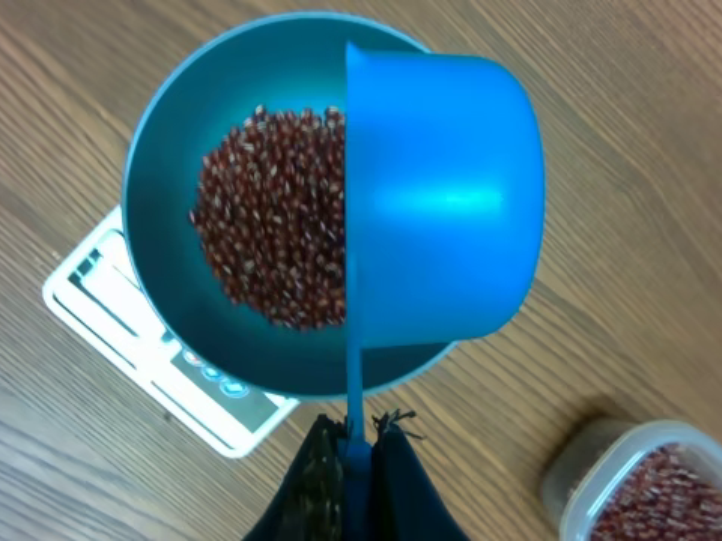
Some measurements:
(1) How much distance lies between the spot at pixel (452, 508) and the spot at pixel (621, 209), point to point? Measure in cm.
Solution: 24.2 centimetres
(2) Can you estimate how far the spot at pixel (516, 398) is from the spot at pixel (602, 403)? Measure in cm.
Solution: 6.7 centimetres
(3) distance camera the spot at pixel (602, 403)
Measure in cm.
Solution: 34.9 centimetres
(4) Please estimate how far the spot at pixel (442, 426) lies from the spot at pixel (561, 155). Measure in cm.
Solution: 20.3 centimetres
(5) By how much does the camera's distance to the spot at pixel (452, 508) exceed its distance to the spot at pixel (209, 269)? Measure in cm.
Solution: 8.2 centimetres
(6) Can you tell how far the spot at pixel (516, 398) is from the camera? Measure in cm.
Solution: 33.8 centimetres
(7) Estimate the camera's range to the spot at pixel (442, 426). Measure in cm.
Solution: 33.2 centimetres
